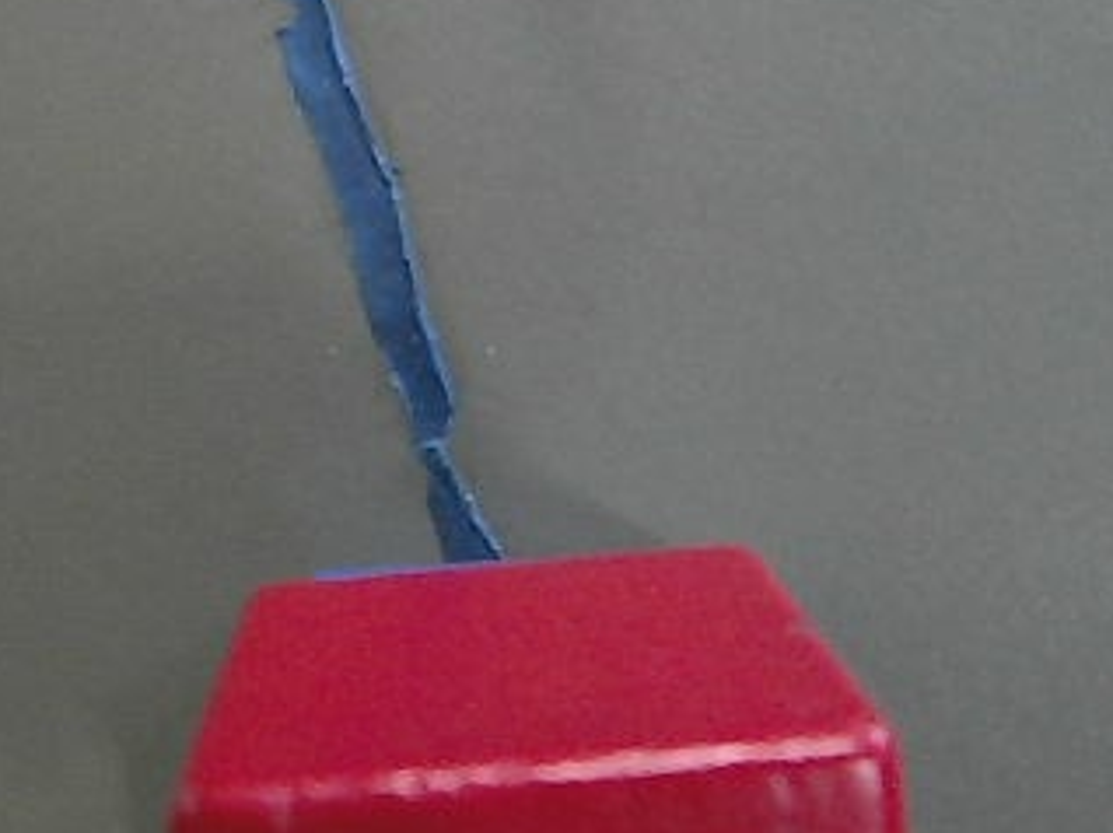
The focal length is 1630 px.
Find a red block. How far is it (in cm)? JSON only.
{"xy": [516, 785], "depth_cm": 11.8}
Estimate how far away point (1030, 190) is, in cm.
21.2
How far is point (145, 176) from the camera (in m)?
0.215
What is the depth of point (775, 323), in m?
0.212
